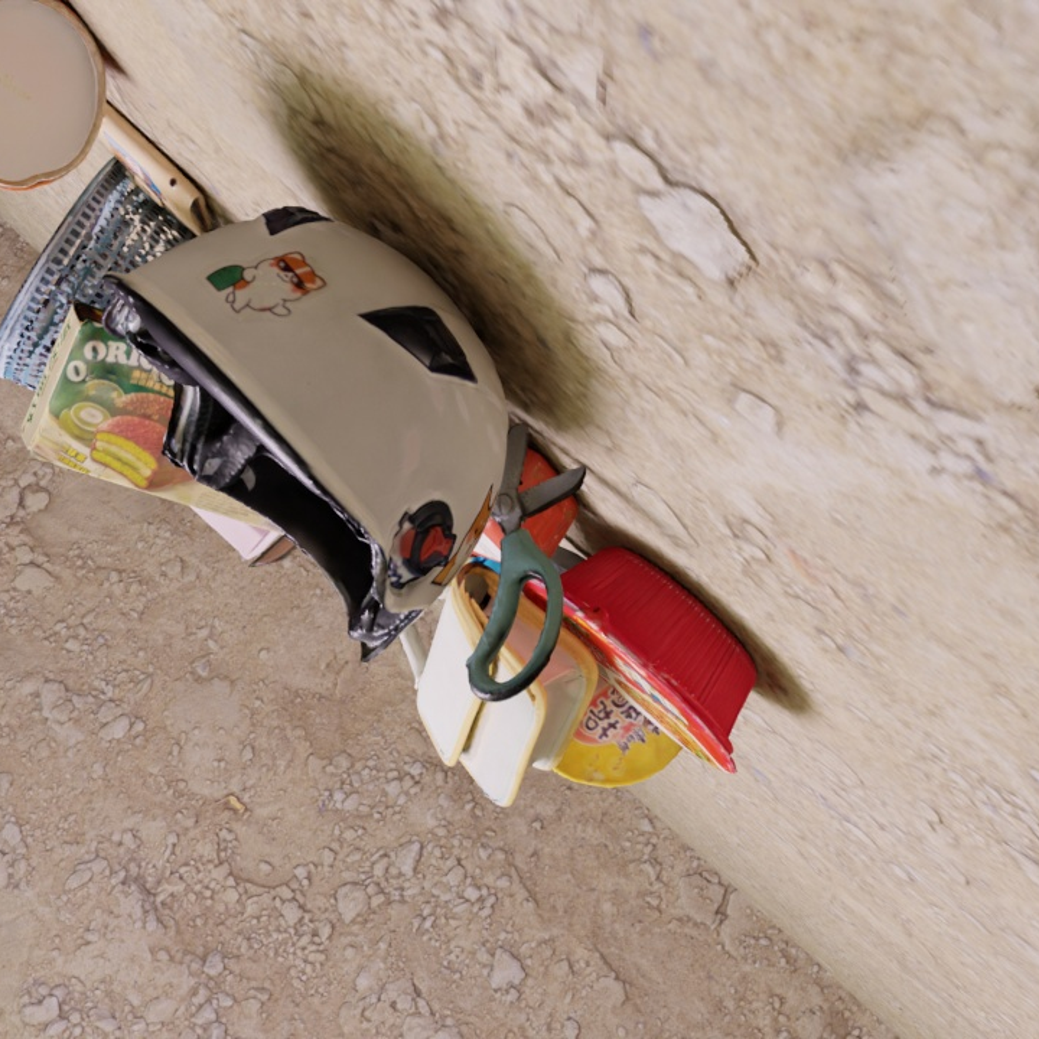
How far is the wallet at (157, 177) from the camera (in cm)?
101.5
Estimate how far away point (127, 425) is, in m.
1.01
